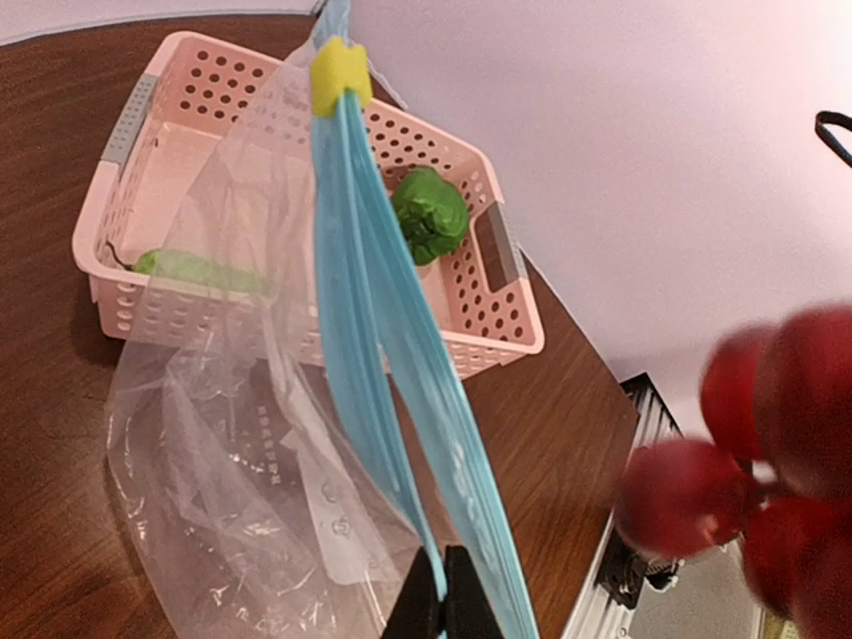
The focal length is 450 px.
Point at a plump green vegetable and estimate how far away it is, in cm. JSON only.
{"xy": [430, 207], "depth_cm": 34.3}
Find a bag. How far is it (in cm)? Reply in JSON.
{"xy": [280, 519], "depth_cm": 20.8}
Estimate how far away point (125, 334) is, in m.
0.208
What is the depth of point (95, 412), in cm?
19.0
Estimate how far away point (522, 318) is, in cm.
33.2
